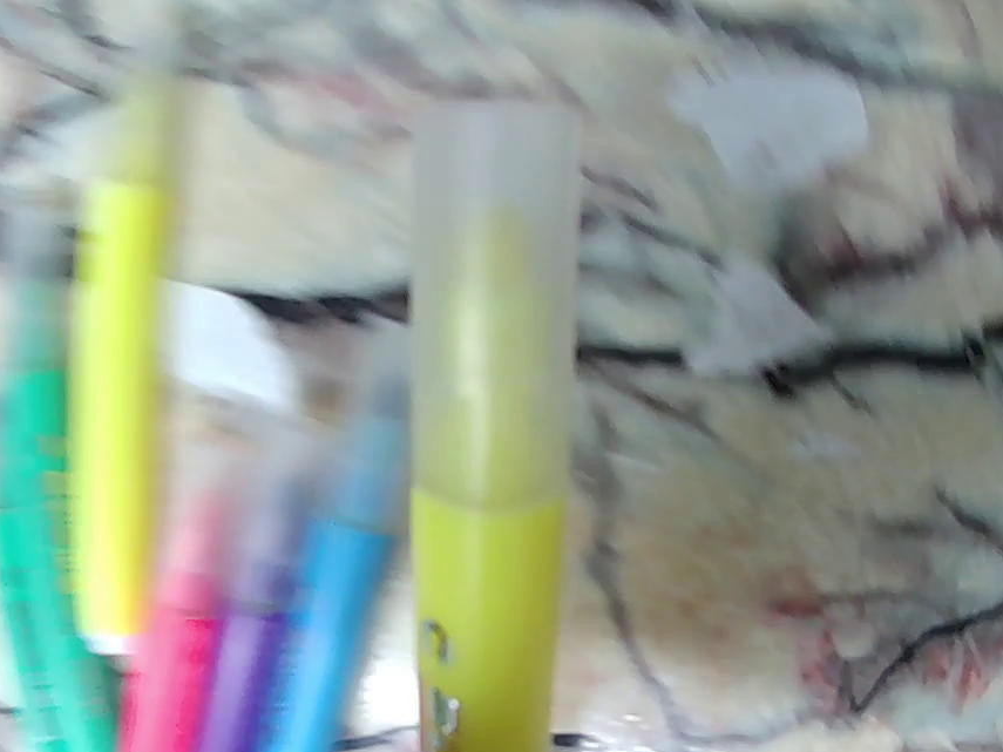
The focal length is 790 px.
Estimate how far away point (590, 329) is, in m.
0.14
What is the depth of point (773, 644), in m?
0.13
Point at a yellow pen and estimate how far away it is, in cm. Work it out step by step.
Location: (474, 454)
Edges: (412, 527), (564, 532)
Span in the image = √((564 - 412)² + (532 - 527)²) = 152 px
True span ≈ 1.4 cm
Depth = focal length × true span / span in the image = 790 × 1.4 / 152 = 7.3 cm
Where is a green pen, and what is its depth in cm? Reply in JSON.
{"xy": [31, 433], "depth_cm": 14.7}
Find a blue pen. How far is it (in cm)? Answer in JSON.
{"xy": [359, 516], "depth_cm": 13.4}
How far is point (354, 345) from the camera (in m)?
0.14
